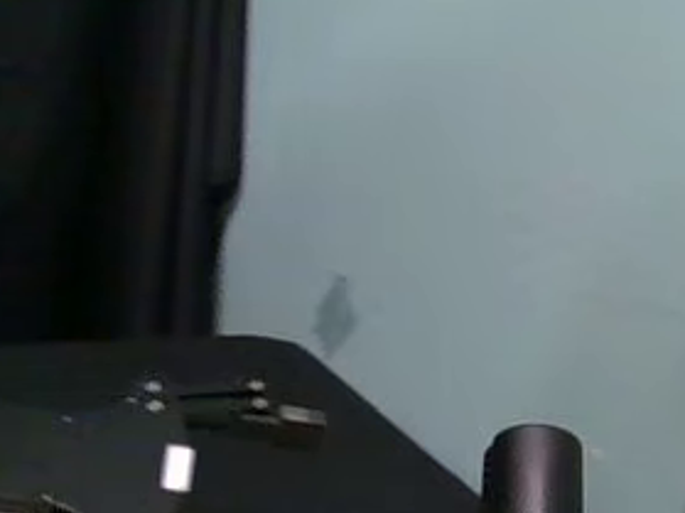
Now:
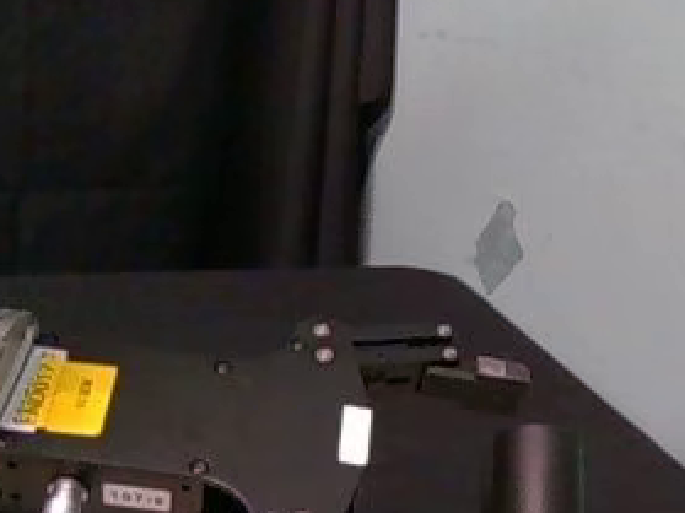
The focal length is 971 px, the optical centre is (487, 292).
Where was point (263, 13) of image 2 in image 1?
[118, 102]
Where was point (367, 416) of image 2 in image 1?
[188, 453]
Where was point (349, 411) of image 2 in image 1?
[173, 450]
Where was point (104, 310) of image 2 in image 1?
out of view
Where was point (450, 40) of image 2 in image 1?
[292, 130]
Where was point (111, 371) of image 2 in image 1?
out of view
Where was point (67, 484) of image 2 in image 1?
out of view
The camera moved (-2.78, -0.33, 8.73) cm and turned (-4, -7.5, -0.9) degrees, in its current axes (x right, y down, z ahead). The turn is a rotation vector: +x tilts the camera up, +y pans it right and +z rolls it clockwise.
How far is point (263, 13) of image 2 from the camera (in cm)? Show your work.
In image 1: (118, 102)
Lens distortion: small
Corrected for the turn = (118, 102) rotated by (4, 7.5, 0.9) degrees = (256, 35)
Parallax in y = 35 − 13 = 22 px
Pixels from centre = 35 − 292 = -257 px
Depth = (focal length × move down − pixels from centre × move ahead) / parallax = (971 × (-0.33) − (-257) × 8.73) / 22 = (-320.43 − (-2243.61)) / 22 = 1923.18 / 22 = 87.4 cm
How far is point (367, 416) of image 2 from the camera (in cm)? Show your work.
In image 1: (188, 453)
Lens distortion: small
Corrected for the turn = (188, 453) rotated by (4, 7.5, 0.9) degrees = (323, 377)
Parallax in x = 323 − 367 = -44 px
Pixels from centre = 323 − 487 = -164 px
Depth = (focal length × move right − pixels from centre × move ahead) / parallax = (971 × (-2.78) − (-164) × 8.73) / (-44) = (-2699.38 − (-1431.72)) / (-44) = -1267.66 / (-44) = 28.8 cm
